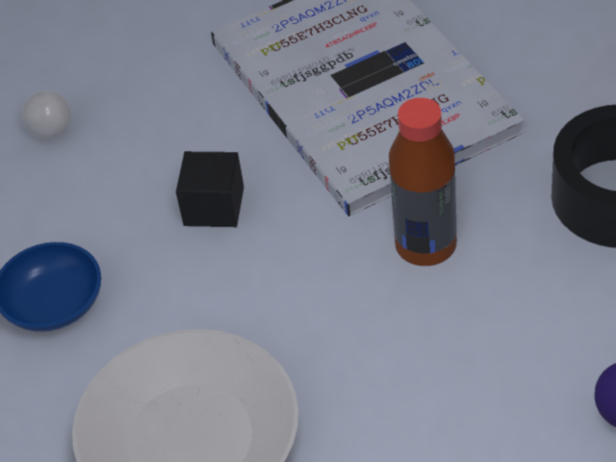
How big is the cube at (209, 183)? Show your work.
Physical size ~ 5.7 cm
Opposite edges: (209, 152), (209, 226)
Apparent size = 226 - 152 = 74 px
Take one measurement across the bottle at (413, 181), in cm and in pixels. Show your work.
Physical size ~ 4.6 cm
Opposite edges: (390, 182), (455, 180)
Apparent size = sqrt((455 - 390)**2 + (182 - 180)**2) = 65 px
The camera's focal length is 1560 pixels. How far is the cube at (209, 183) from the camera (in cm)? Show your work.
Distance from the camera = focal length * physical size / apparent size = 1560 * 5.7 / 74 = 120.2 cm
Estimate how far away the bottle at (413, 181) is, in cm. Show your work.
Distance from the camera = focal length * physical size / apparent size = 1560 * 4.6 / 65 = 110.4 cm
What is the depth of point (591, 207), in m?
1.134
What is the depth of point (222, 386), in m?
1.101
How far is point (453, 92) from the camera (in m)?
1.258
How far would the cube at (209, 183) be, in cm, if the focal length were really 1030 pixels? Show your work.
Distance from the camera = focal length * physical size / apparent size = 1030 * 5.7 / 74 = 79.3 cm
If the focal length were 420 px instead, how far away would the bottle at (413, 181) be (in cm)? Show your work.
Distance from the camera = focal length * physical size / apparent size = 420 * 4.6 / 65 = 29.7 cm
